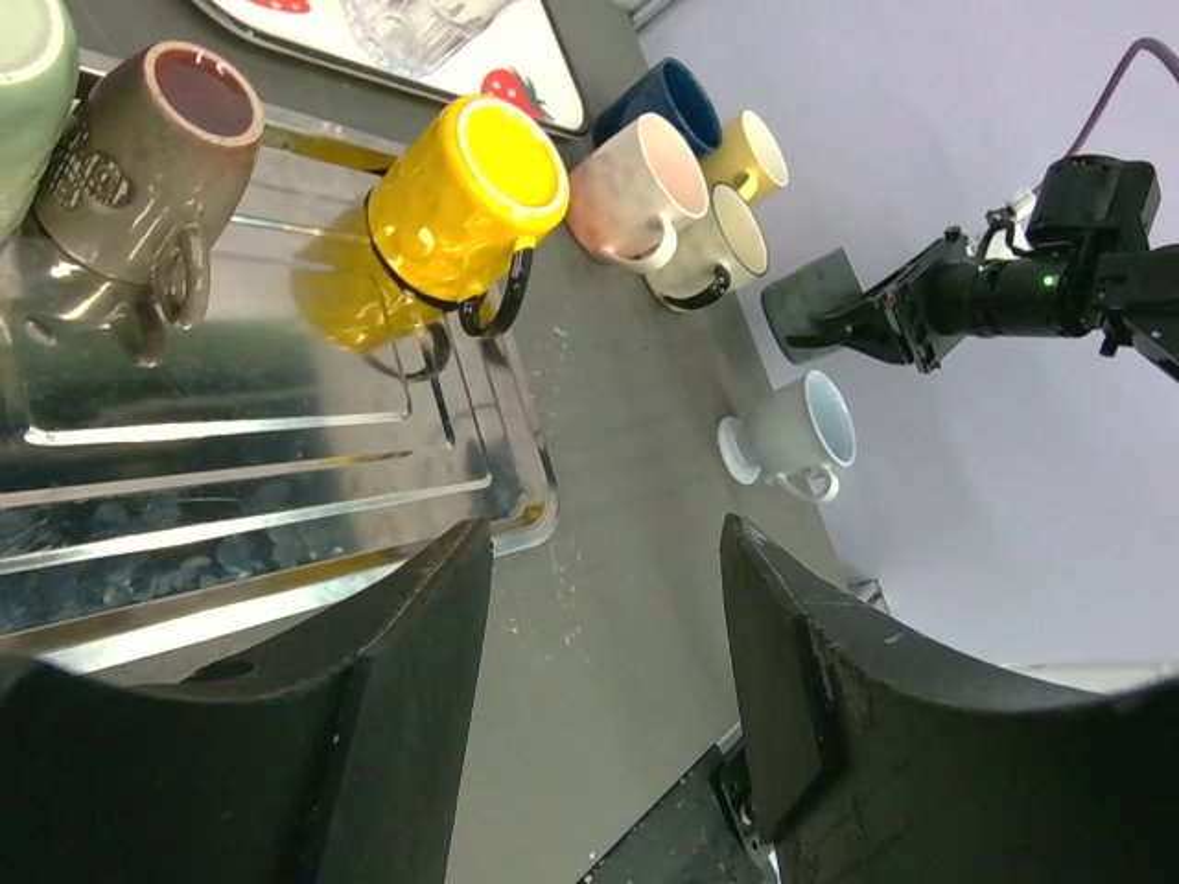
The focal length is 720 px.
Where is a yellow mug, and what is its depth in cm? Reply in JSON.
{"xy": [461, 212], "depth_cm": 37.0}
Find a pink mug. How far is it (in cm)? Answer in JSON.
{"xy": [636, 192], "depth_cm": 52.6}
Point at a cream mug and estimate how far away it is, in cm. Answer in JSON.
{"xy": [723, 253], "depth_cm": 58.6}
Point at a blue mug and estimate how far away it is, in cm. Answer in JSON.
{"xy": [669, 91], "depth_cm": 63.8}
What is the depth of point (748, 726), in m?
0.119
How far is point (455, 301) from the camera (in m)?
0.432
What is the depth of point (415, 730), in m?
0.092
